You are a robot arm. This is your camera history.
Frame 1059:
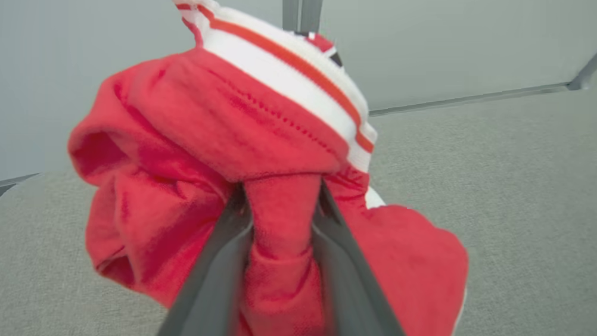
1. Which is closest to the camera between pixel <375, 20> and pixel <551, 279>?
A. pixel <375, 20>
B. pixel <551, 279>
B
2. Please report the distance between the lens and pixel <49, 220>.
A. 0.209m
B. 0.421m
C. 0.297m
C
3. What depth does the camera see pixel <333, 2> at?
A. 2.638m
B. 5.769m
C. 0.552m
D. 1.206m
C
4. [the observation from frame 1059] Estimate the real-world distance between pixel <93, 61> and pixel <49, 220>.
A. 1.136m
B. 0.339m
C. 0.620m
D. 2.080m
B
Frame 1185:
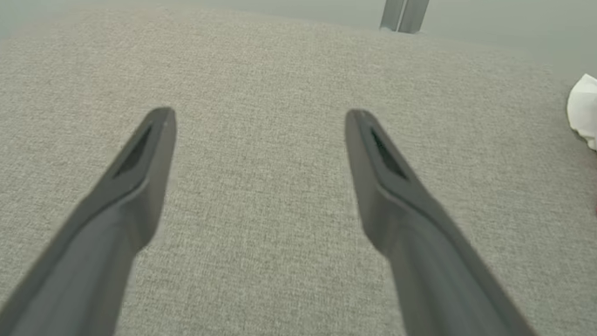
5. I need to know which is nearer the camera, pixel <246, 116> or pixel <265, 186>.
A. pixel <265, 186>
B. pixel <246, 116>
A
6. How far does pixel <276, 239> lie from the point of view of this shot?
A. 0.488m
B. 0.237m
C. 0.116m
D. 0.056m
B
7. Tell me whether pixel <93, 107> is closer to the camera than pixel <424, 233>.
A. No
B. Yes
A
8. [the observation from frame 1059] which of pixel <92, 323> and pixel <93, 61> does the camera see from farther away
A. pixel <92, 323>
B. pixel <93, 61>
B
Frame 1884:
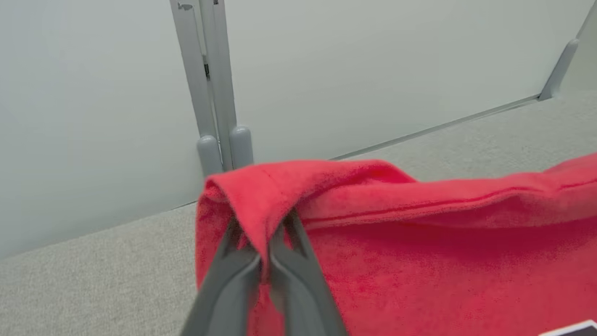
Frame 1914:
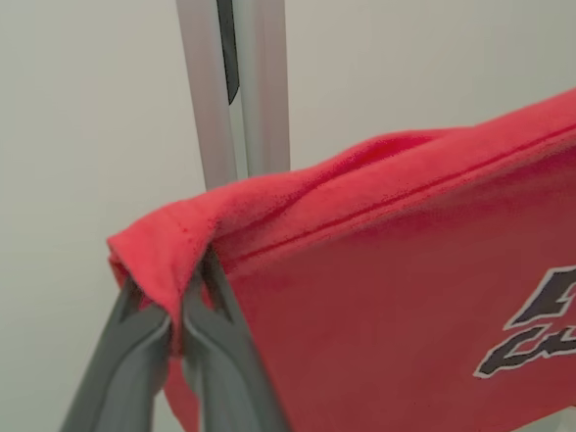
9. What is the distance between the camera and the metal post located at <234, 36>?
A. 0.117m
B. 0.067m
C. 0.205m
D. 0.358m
D
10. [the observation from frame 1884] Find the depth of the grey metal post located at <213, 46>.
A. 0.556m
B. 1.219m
A
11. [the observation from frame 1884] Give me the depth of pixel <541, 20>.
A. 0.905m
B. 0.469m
A
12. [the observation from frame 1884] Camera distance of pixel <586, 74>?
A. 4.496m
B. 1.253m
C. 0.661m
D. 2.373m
B
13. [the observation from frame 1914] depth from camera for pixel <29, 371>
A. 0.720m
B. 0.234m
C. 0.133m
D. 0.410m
D
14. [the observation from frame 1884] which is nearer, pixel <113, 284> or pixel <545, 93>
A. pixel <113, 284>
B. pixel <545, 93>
A
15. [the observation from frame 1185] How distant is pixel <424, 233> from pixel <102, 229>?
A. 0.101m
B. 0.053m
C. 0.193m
B
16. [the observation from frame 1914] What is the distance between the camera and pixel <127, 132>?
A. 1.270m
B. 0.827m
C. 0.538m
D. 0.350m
D
